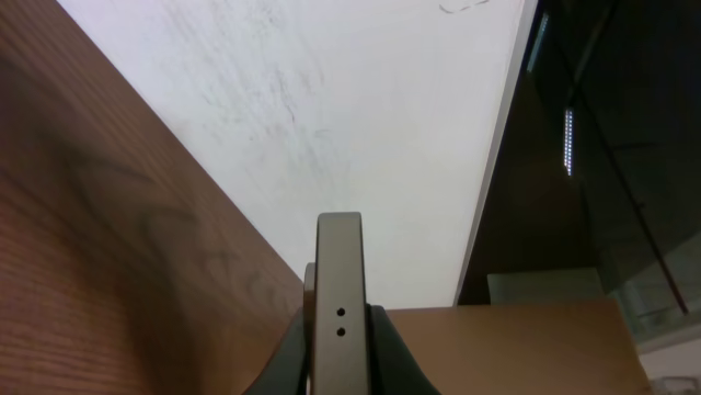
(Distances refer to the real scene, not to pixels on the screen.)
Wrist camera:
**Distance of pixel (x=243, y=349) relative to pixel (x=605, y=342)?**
It's about 844 millimetres.

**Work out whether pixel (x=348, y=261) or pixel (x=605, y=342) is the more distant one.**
That's pixel (x=605, y=342).

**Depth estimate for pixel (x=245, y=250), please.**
The camera is 552 millimetres from pixel (x=245, y=250).

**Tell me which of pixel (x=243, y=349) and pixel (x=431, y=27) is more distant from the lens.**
The more distant is pixel (x=243, y=349).

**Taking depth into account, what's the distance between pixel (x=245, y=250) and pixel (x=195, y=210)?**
Estimated: 145 millimetres.

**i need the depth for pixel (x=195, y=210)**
It's about 426 millimetres away.

